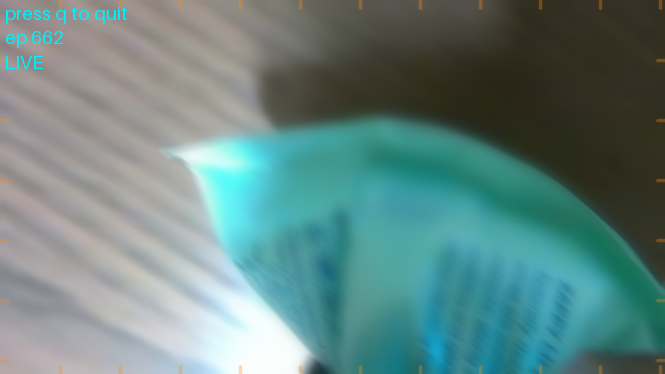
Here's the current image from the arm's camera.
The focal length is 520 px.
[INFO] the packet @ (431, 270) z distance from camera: 72 millimetres
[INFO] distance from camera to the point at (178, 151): 106 millimetres
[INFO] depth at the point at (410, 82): 95 millimetres
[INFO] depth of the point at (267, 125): 104 millimetres
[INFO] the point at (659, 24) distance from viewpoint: 82 millimetres
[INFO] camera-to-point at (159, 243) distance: 117 millimetres
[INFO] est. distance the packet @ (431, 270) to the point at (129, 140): 72 millimetres
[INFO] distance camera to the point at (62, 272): 124 millimetres
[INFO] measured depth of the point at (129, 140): 112 millimetres
